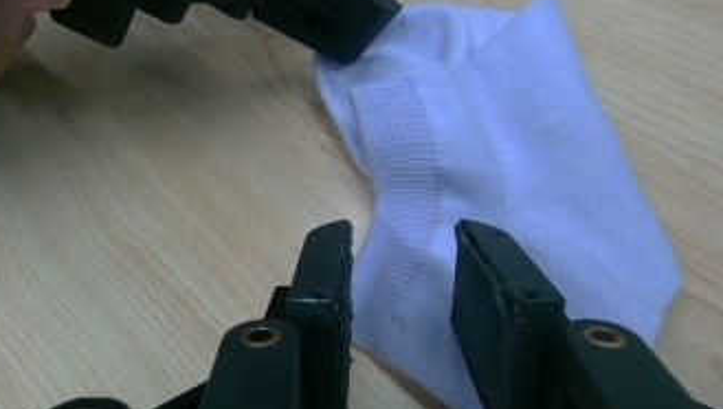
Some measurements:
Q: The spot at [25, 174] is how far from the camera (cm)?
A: Roughly 15.0 centimetres.
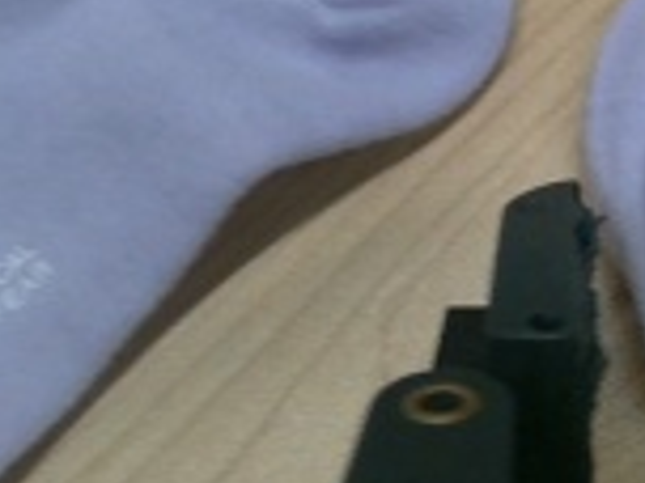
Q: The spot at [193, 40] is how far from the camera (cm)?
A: Roughly 13.1 centimetres.
